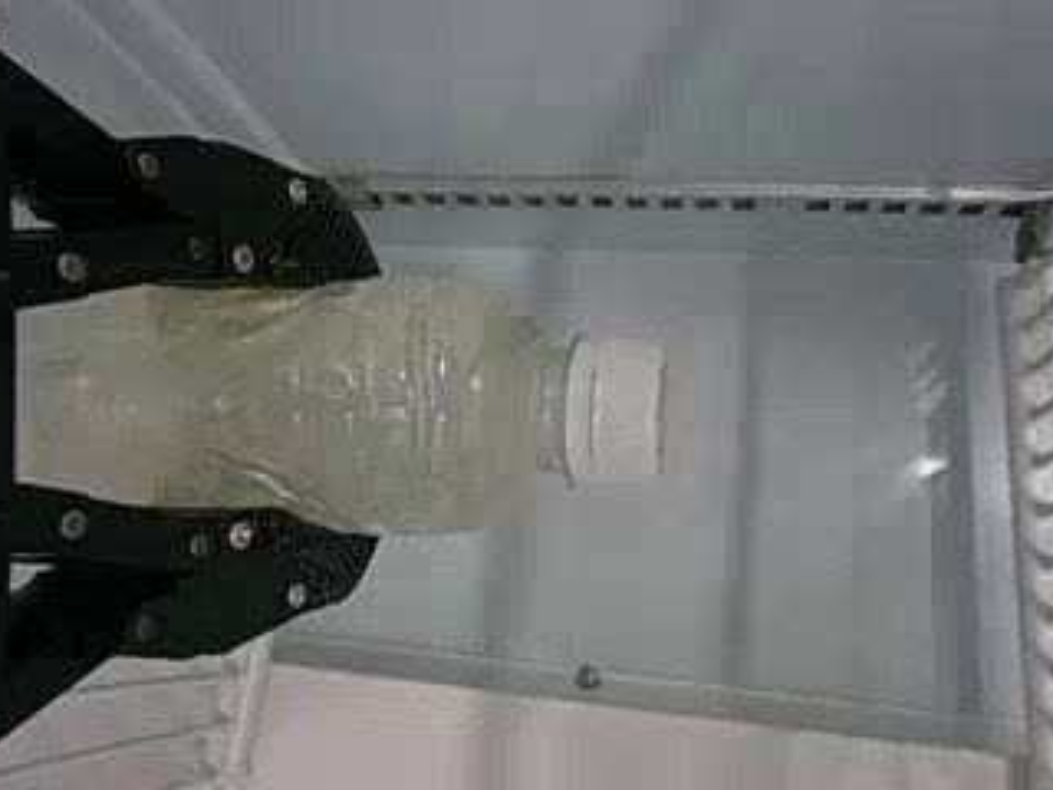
<question>Can you estimate how wide the white cap at (620, 360) actually is?</question>
<answer>0.7 inches</answer>
<question>How long is the white cap at (620, 360) in reality?</question>
<answer>1.1 inches</answer>
<question>How far does the camera sit from the white cap at (620, 360)?</question>
<answer>5.5 inches</answer>
